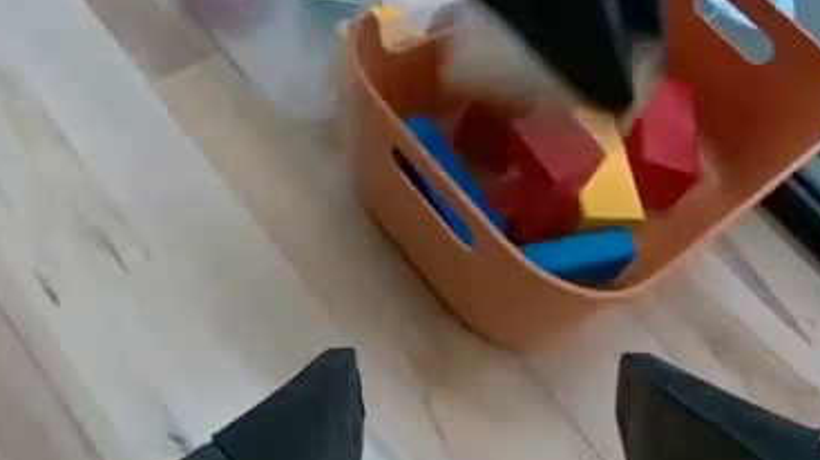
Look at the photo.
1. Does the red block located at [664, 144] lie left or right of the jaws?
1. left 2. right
2
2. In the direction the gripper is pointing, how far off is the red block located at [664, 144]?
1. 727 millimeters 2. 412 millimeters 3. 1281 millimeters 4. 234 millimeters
4
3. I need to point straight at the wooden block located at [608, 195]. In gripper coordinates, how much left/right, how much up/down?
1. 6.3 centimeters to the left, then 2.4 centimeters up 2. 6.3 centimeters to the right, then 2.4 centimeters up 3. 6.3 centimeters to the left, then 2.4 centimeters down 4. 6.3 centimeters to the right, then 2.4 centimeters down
4
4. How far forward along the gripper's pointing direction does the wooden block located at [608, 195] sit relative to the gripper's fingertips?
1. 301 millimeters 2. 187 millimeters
2
